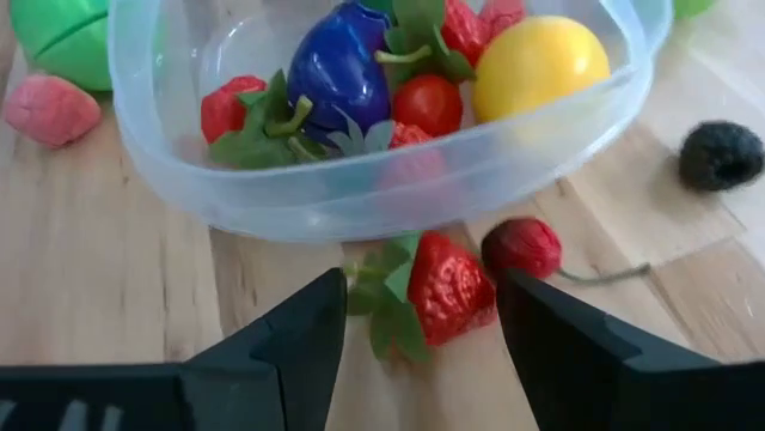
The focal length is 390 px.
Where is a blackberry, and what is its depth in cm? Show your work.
Location: (721, 156)
Edges: (721, 120), (721, 189)
Apparent size = 189 - 120 = 69 px
Real size ≈ 2.4 cm
Depth = focal length * real size / apparent size = 390 * 2.4 / 69 = 13.6 cm
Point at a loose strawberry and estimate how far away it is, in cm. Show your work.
Location: (442, 293)
Edges: (409, 297), (483, 269)
Apparent size = sqrt((483 - 409)^2 + (297 - 269)^2) = 79 px
Real size ≈ 2.4 cm
Depth = focal length * real size / apparent size = 390 * 2.4 / 79 = 11.8 cm
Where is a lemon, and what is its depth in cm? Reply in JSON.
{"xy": [533, 60], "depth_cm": 11.4}
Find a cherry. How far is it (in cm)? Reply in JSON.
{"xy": [524, 249], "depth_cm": 11.4}
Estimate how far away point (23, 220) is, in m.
0.150
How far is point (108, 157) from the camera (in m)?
0.164
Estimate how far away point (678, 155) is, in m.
0.150
